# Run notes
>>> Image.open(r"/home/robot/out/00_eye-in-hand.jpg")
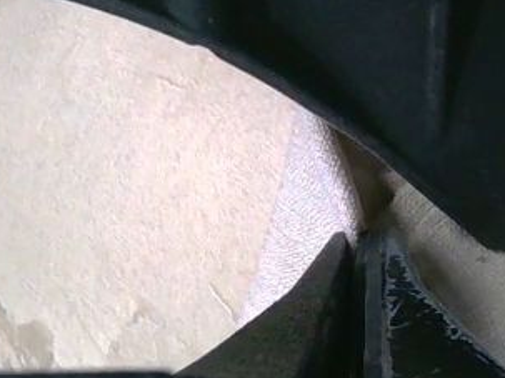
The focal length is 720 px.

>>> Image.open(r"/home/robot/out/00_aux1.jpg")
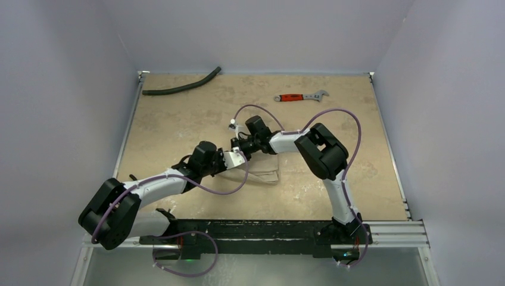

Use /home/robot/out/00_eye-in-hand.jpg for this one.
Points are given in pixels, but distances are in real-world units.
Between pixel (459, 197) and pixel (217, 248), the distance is 95 mm.
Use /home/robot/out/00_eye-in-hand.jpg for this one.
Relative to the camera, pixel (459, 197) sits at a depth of 136 mm.
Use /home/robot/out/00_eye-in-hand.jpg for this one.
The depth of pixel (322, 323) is 99 mm.
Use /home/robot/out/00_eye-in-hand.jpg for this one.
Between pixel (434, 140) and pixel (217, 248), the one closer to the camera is pixel (434, 140).
